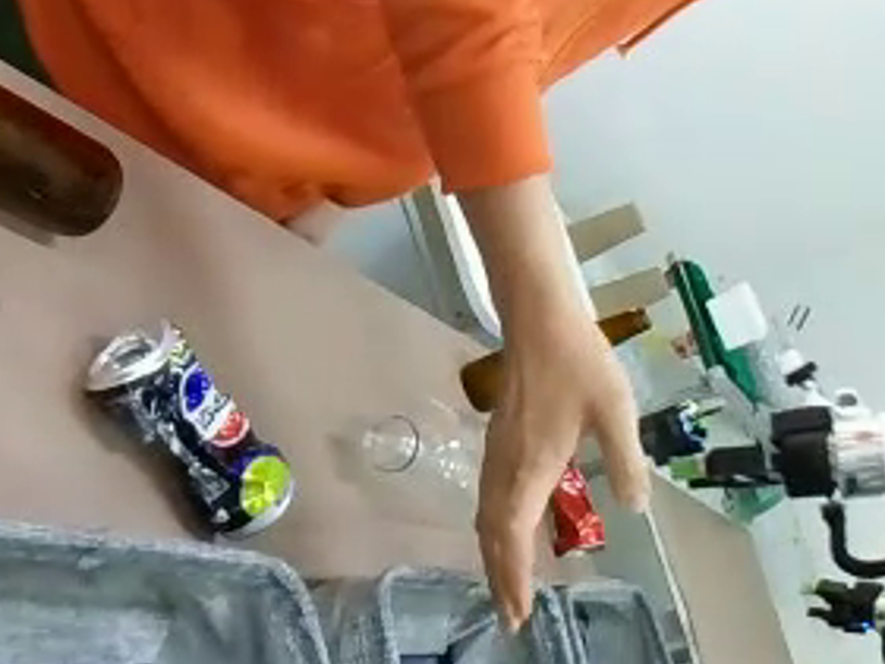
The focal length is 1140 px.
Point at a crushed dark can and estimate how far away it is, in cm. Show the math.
Position in the image: (149, 382)
Edge pixels: (113, 339), (275, 520)
Size in the image = sqrt((275 - 113)^2 + (520 - 339)^2) = 243 px
True size: about 13.2 cm
Depth = focal length * true size / size in the image = 1140 * 13.2 / 243 = 61.9 cm
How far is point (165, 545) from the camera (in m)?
0.445
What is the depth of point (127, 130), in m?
0.763
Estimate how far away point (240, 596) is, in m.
0.533
